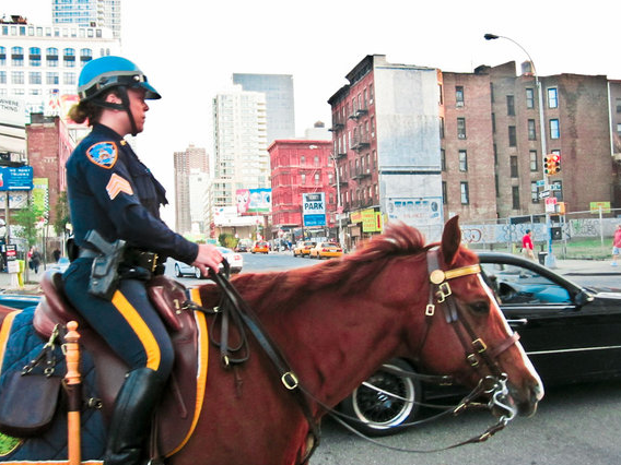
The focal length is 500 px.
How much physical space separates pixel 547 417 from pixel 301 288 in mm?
4154

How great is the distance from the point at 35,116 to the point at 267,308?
236ft

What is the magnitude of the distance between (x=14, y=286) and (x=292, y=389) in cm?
2596

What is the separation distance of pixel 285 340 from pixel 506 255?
4078 millimetres

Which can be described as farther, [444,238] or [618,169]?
[618,169]

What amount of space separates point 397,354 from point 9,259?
89.3 ft

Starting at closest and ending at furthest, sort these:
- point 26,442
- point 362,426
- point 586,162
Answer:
point 26,442
point 362,426
point 586,162

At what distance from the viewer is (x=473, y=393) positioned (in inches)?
95.1

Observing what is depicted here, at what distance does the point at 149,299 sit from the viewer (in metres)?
2.20

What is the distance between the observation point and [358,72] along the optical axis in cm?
5850

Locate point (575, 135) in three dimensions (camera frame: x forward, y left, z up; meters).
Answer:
(57.27, -30.25, 11.04)

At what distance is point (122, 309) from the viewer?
2082 millimetres

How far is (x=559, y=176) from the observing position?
56.7 m

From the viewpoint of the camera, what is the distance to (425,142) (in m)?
53.6

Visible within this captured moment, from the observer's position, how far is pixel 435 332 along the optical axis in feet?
7.97

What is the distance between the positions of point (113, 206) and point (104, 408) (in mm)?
848

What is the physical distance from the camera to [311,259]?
50.7m

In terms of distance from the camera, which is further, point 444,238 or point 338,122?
point 338,122

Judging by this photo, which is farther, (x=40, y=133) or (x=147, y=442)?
(x=40, y=133)

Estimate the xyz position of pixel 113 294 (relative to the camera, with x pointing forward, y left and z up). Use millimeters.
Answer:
(2095, 840, -263)

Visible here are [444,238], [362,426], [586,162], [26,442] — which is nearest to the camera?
[26,442]

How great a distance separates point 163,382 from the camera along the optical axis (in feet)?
6.70

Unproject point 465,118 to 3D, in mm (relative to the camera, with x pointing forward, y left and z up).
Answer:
(54976, -17005, 12562)
